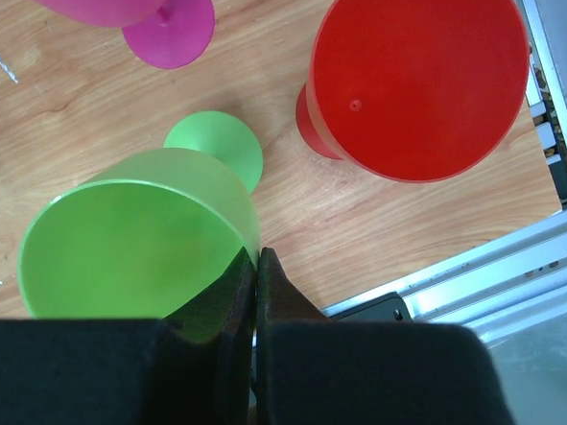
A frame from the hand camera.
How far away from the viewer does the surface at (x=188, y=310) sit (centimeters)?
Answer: around 8.4 cm
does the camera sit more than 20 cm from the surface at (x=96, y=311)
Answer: nope
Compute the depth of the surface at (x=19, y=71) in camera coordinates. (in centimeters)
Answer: around 29.7 cm
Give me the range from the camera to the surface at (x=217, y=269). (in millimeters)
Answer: around 191 mm
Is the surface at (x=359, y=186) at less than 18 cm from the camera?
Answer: nope
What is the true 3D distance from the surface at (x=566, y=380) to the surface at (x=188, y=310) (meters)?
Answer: around 0.408 m
